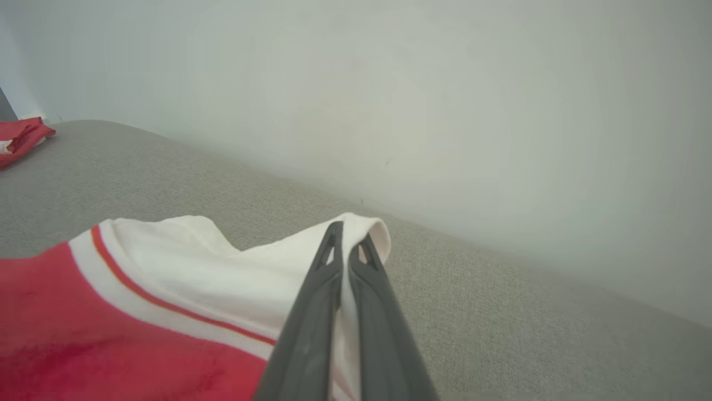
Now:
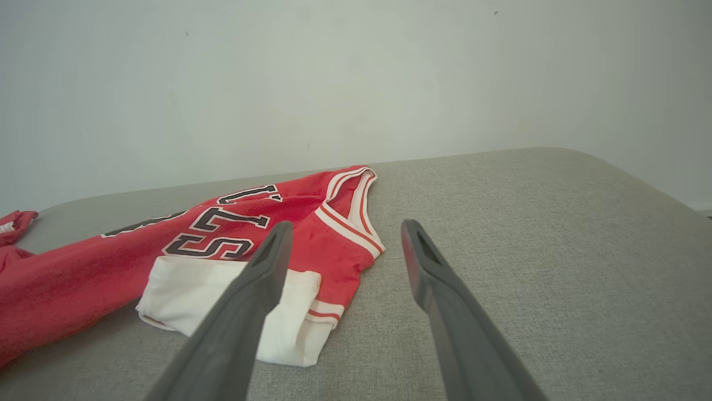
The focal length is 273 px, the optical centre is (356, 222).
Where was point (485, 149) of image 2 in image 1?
[627, 263]
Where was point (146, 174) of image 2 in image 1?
[204, 128]
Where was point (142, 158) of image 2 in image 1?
[205, 110]
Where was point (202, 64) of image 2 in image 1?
[303, 24]
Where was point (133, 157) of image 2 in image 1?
[197, 105]
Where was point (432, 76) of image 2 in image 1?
[609, 144]
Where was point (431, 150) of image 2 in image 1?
[553, 235]
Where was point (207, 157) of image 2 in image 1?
[273, 136]
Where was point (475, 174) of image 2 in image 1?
[646, 365]
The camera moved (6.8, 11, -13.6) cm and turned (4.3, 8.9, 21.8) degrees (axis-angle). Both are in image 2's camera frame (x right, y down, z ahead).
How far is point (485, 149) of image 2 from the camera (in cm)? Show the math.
Match in image 1: (627, 263)
Lens distortion: too large to triangulate
Depth by eye ≈ 60.0 cm
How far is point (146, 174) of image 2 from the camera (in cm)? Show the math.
Match in image 1: (204, 128)
Lens distortion: small
Corrected for the turn = (204, 128) rotated by (-4.3, -8.9, -21.8) degrees = (123, 218)
Parallax in y = 218 - 174 = 44 px
Pixels from centre = 218 - 222 = -4 px
Depth = (focal length * move down - pixels from centre * move ahead) / parallax = (273 * 11 - (-4) * (-13.6)) / 44 = (3003 - 54.4) / 44 = 2948.6 / 44 = 67.0 cm
